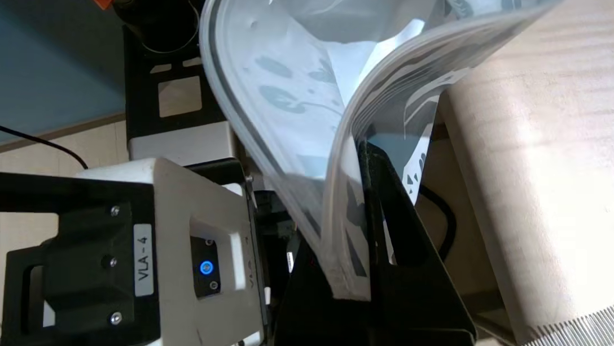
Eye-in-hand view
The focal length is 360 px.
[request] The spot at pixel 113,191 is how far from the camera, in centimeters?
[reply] About 22 centimeters.
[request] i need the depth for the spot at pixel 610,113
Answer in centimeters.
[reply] Estimated at 24 centimeters.
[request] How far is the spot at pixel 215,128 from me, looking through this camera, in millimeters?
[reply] 491 millimeters or so.
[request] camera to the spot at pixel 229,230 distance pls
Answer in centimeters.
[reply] Somewhere near 40 centimeters.
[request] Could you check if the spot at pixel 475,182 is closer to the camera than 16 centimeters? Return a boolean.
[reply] False
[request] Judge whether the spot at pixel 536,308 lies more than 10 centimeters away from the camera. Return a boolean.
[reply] True
